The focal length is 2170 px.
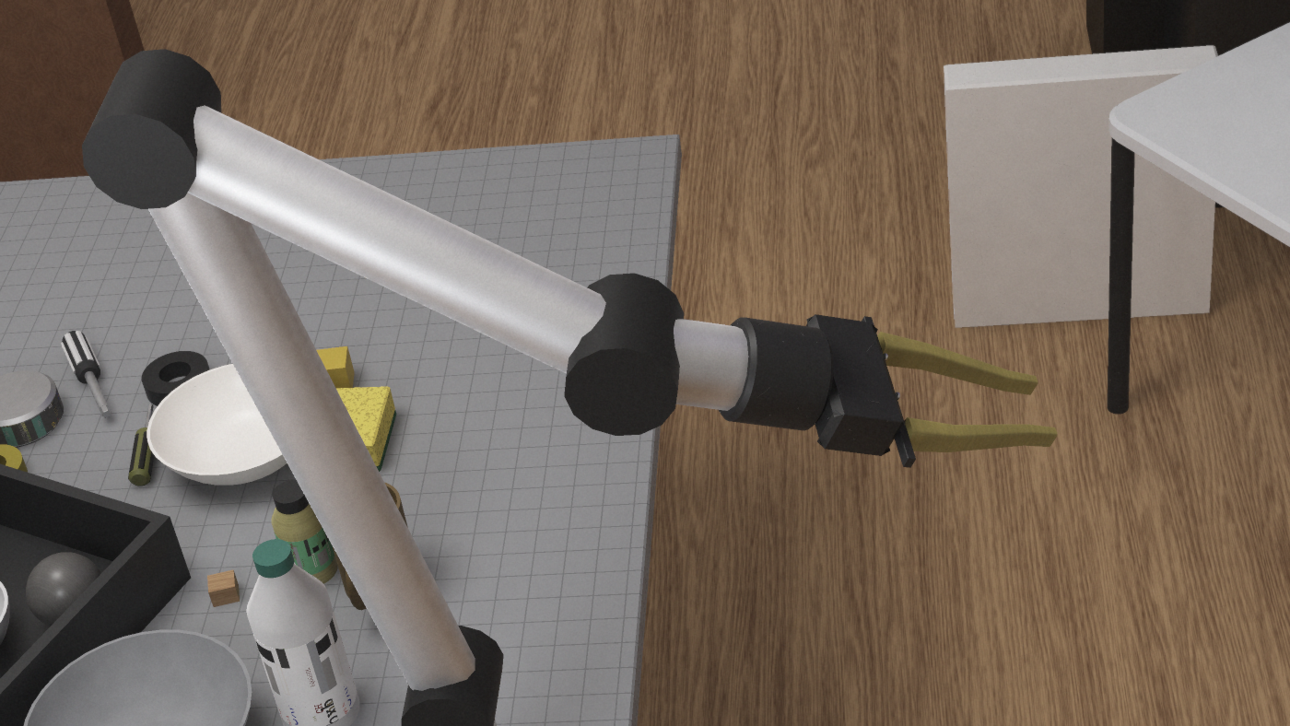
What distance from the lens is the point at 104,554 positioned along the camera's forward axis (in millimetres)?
1966

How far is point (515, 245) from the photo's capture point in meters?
2.287

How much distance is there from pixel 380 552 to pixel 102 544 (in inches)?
21.74

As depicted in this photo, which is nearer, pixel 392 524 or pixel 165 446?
pixel 392 524

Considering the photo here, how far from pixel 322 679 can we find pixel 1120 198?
1.336 m

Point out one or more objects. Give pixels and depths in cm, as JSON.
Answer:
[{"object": "bottle", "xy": [302, 532], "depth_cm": 187.3}]

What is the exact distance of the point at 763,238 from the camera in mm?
3289

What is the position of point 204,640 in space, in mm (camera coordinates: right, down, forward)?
(-366, 231, 1799)

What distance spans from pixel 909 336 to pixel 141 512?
142.5 cm

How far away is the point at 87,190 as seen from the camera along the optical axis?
2.475 metres

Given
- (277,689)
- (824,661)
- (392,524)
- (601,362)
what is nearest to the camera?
(601,362)

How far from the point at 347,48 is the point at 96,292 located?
1.662 meters

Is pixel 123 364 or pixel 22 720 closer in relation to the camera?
pixel 22 720

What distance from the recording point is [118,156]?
1286 mm

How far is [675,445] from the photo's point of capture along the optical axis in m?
2.937

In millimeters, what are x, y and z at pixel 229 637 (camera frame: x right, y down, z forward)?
(-359, 237, 1876)

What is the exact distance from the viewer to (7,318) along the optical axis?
7.527 feet

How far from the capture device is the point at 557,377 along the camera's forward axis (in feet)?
6.903
